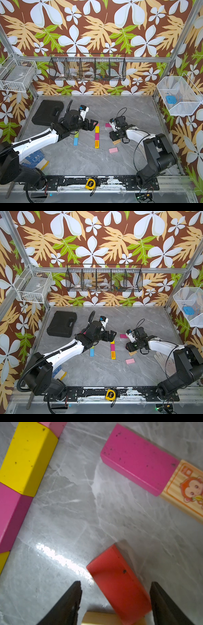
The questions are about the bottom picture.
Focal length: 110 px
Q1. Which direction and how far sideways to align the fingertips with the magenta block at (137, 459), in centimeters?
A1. right by 1.7

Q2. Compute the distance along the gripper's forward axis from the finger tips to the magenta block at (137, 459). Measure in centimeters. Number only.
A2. 4.3

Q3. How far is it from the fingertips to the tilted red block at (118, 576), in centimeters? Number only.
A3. 0.9

